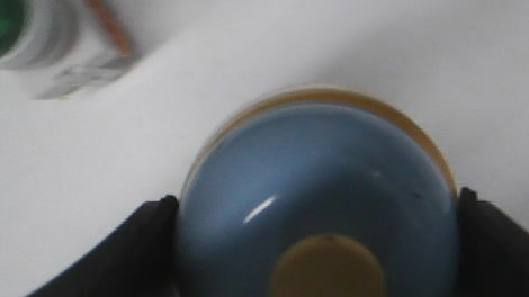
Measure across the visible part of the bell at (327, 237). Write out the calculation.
Real size: about 5.4 cm
Edge pixels: (175, 237), (457, 237)
Size in pixels = 457 - 175 = 282 px
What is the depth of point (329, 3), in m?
0.237
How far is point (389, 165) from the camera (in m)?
0.099
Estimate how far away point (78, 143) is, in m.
0.237
